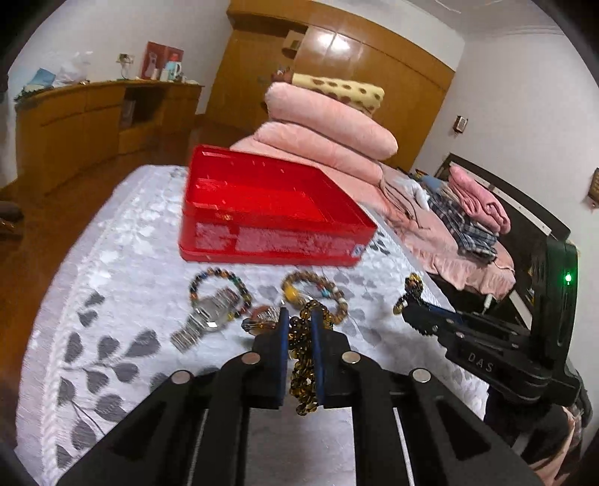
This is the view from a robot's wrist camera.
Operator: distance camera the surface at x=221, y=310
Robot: 7.0 in
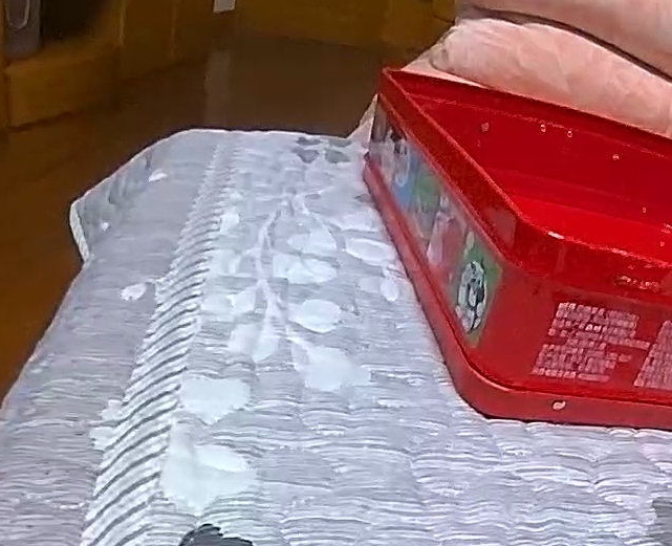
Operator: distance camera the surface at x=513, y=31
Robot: 37.4 in
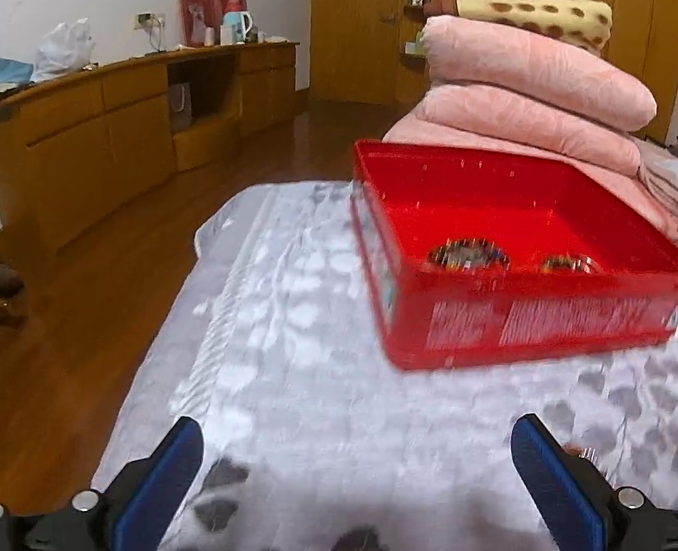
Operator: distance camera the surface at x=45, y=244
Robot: 43.8 in
